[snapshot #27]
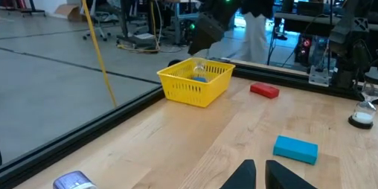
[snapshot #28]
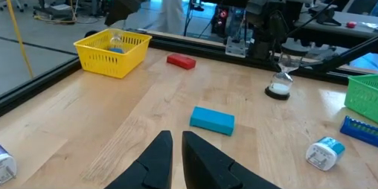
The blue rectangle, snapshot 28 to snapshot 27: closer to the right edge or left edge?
right edge

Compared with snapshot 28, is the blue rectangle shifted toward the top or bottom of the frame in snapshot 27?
bottom

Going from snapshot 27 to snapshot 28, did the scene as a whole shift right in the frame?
no

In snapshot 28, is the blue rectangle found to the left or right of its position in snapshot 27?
left

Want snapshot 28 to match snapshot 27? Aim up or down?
up

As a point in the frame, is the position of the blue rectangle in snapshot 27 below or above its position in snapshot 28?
below

